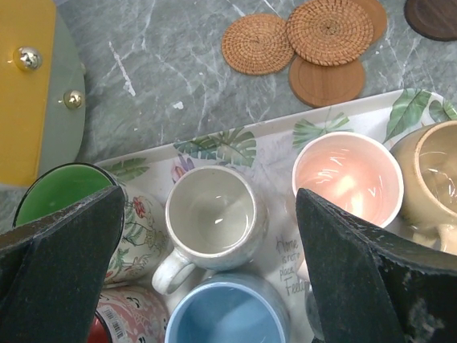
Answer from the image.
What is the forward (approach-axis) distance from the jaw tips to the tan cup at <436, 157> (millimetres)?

120

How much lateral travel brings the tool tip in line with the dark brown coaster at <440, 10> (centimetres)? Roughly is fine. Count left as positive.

-27

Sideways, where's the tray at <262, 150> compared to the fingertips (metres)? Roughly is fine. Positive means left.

-0.04

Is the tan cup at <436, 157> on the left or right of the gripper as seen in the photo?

right

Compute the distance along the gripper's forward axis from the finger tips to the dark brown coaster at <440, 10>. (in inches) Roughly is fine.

13

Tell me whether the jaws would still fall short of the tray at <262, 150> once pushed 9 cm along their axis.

Yes

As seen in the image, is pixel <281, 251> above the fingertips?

No

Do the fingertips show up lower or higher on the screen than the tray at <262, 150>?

Lower

